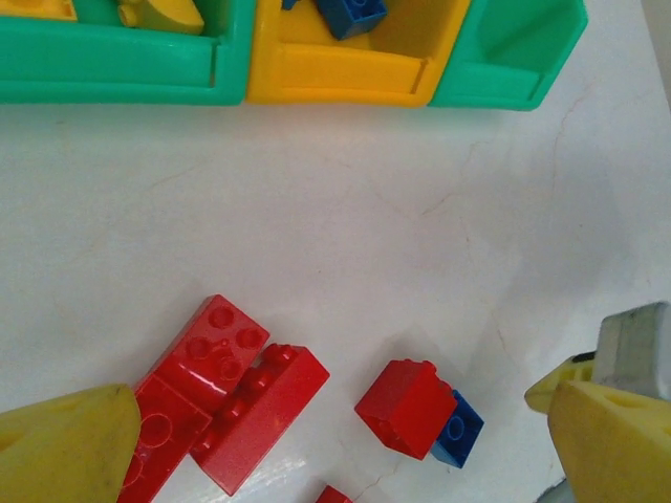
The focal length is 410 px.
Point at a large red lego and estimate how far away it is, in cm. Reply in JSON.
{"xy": [406, 408], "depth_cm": 21.0}
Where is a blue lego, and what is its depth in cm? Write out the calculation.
Position in the image: (455, 442)
Opposite edges: (447, 463), (469, 405)
Size in the image = √((469 − 447)² + (463 − 405)²) = 62 px
Real size ≈ 3.5 cm
Depth = focal length × real size / size in the image = 410 × 3.5 / 62 = 23.1 cm
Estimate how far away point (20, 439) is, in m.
0.069
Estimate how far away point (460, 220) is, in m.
0.298
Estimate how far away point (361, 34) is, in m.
0.268
